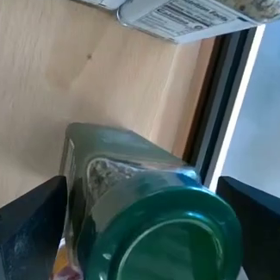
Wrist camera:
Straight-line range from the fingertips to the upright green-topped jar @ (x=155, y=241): 42 millimetres.
